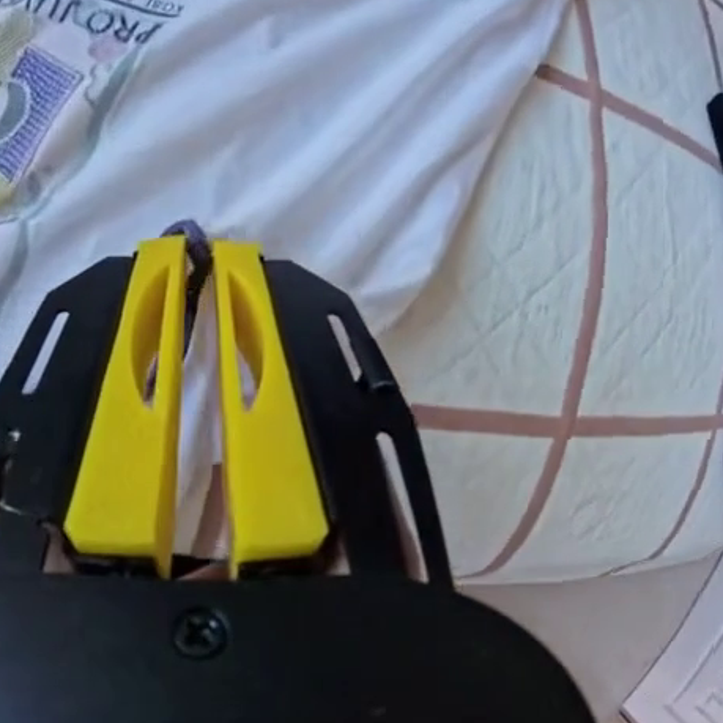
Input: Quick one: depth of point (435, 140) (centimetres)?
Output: 19.1 centimetres.
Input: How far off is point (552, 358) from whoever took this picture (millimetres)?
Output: 244 millimetres.
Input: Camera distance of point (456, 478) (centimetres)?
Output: 24.0 centimetres.
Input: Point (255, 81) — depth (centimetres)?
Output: 16.5 centimetres.
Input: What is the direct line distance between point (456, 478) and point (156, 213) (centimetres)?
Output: 19.8 centimetres.
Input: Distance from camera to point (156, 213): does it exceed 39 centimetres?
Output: No.
